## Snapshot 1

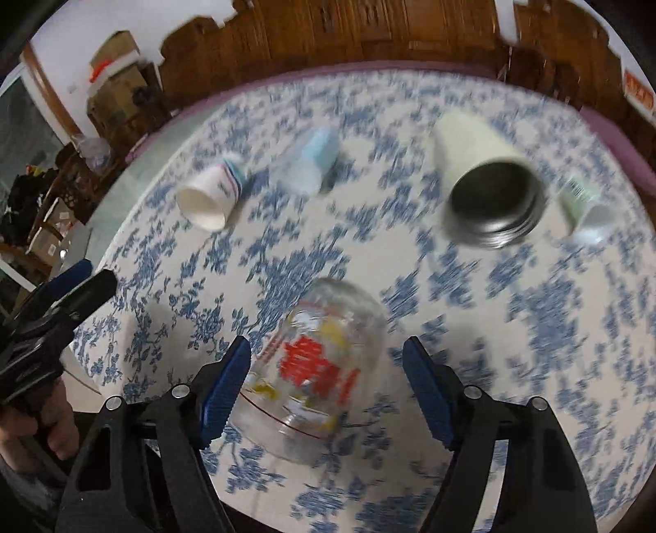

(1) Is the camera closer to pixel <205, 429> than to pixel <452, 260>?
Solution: Yes.
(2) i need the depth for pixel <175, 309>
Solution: 0.24 meters.
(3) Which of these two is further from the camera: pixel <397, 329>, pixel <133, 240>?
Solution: Pixel <133, 240>.
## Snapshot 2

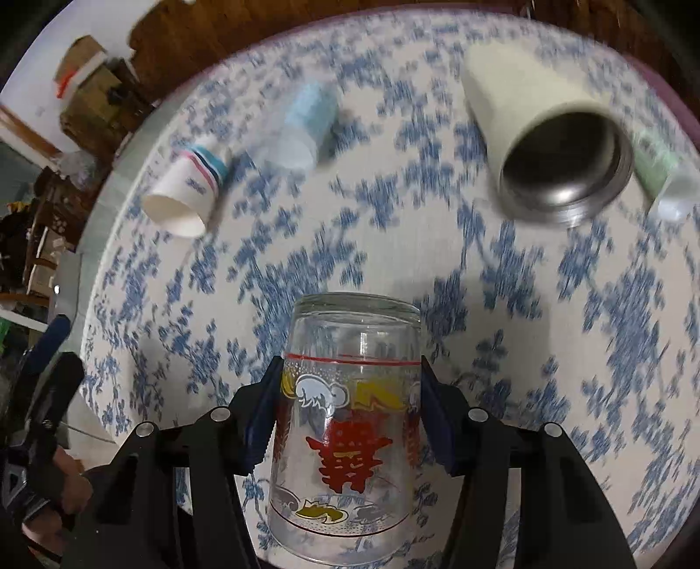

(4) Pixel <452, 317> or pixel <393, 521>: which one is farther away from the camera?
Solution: Pixel <452, 317>.
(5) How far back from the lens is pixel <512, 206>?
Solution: 0.13 meters.
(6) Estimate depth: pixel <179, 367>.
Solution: 0.19 meters.
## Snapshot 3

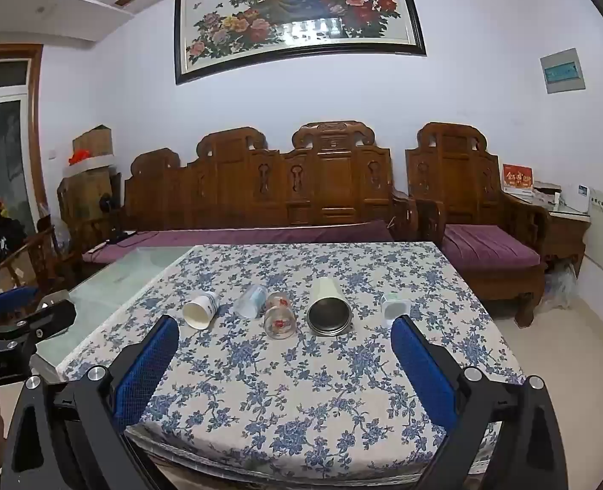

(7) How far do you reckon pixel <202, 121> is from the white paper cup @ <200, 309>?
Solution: 1.61 meters.
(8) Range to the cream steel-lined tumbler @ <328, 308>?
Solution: 0.52 meters.
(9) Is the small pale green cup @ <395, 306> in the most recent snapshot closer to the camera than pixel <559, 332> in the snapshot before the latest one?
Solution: No.
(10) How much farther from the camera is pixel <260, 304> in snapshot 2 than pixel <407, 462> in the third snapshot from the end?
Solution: 0.05 meters.
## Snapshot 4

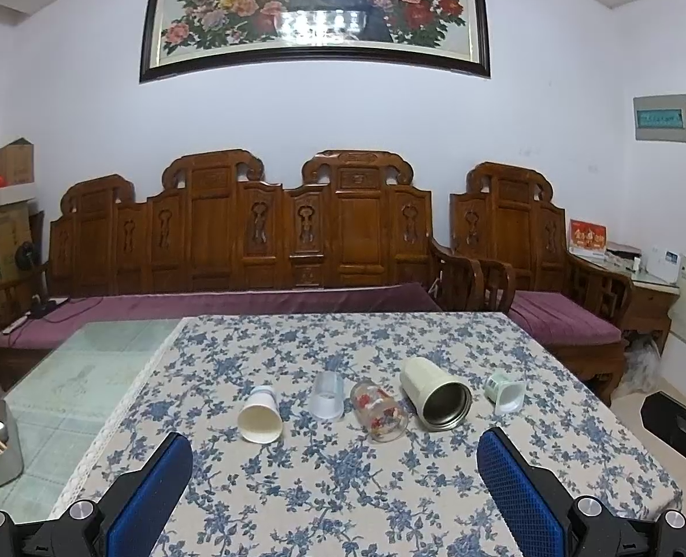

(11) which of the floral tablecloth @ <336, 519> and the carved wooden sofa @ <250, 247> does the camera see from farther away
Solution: The carved wooden sofa.
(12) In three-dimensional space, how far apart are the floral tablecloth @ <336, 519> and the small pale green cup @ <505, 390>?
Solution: 0.37 meters.
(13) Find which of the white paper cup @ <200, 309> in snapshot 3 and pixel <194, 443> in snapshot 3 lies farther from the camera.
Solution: The white paper cup @ <200, 309> in snapshot 3.
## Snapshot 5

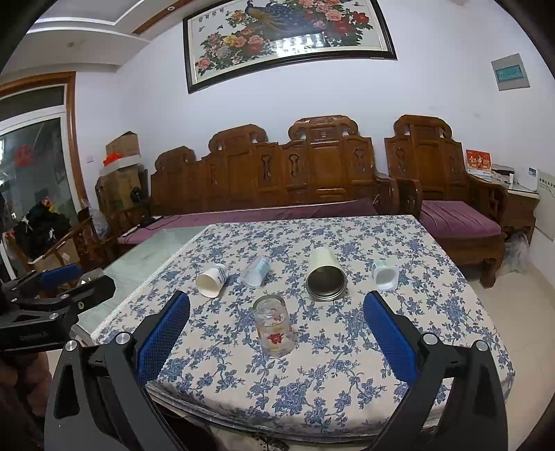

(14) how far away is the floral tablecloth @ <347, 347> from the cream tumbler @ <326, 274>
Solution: 0.18 meters.
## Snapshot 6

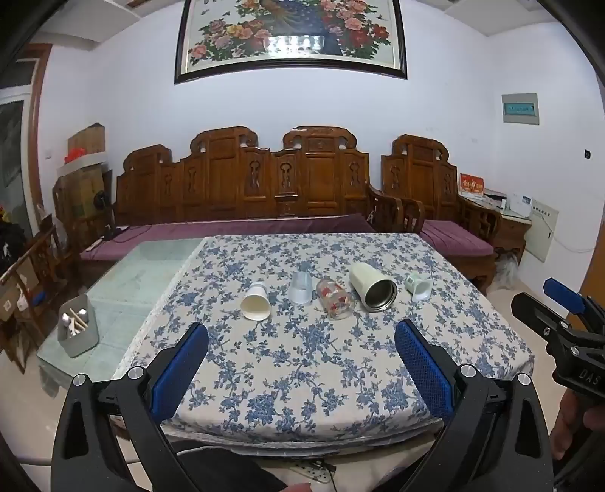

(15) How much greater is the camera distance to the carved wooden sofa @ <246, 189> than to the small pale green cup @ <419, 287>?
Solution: 1.01 meters.
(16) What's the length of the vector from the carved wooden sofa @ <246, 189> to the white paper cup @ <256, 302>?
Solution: 1.24 meters.
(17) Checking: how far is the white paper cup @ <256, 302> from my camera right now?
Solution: 0.51 meters.
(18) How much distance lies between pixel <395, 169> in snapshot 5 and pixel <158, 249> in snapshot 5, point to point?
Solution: 1.59 meters.
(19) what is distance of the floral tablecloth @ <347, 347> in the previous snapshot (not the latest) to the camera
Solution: 0.33 meters.
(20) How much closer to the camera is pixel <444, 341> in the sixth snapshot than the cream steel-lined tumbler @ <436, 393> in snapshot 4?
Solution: 0.12 meters.
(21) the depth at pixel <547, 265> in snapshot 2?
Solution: 0.13 meters.
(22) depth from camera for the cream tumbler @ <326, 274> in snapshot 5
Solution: 0.47 meters.
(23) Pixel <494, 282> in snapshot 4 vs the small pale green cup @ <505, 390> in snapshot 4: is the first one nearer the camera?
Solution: No.
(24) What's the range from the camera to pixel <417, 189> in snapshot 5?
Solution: 0.84 meters.
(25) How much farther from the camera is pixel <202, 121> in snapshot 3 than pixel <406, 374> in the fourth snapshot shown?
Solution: 1.06 meters.
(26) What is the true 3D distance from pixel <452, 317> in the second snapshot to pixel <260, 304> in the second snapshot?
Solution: 0.12 meters.
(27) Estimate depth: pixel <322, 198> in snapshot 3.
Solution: 1.61 meters.
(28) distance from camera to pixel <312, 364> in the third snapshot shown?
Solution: 0.44 meters.
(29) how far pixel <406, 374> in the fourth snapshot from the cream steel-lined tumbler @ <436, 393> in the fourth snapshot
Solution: 0.07 meters.
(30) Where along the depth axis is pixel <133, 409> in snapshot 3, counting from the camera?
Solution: 0.06 meters.
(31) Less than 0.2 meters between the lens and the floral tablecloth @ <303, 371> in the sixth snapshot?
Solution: No.
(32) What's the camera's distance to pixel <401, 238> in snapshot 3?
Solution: 1.15 meters.
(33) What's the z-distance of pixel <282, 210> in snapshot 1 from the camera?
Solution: 0.27 meters.
